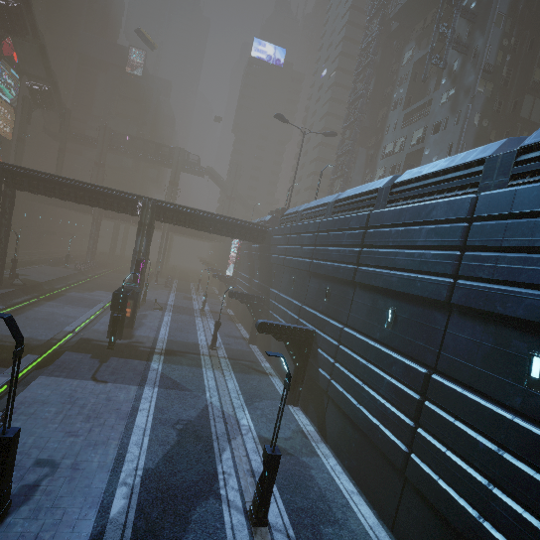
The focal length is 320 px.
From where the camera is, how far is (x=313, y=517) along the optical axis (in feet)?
35.5

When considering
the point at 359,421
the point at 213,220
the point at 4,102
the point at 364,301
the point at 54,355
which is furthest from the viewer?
the point at 4,102

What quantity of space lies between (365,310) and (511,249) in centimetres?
691

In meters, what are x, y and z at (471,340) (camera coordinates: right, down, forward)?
(6.04, 2.16, 9.83)

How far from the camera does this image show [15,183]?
95.4 feet

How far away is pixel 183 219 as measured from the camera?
3312cm

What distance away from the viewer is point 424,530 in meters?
9.81

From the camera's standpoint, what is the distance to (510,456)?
7.97 meters

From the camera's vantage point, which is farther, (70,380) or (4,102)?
(4,102)

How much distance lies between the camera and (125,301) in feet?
76.2

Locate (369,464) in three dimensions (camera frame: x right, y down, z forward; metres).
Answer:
(4.00, 7.86, 12.72)

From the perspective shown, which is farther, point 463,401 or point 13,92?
point 13,92

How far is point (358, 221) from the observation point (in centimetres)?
1720

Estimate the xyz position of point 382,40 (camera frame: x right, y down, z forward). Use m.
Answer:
(16.89, -34.67, 50.71)

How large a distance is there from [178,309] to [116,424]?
2710 cm

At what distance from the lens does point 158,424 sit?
557 inches

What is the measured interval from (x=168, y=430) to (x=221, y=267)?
55.1 metres

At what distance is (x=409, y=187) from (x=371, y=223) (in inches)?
90.9

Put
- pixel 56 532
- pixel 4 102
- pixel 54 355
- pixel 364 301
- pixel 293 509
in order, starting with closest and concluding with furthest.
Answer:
pixel 56 532 → pixel 293 509 → pixel 364 301 → pixel 54 355 → pixel 4 102

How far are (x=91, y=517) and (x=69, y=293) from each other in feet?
124

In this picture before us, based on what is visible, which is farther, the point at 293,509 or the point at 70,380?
the point at 70,380

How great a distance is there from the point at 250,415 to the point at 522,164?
51.5ft

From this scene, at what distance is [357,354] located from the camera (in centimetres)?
1508
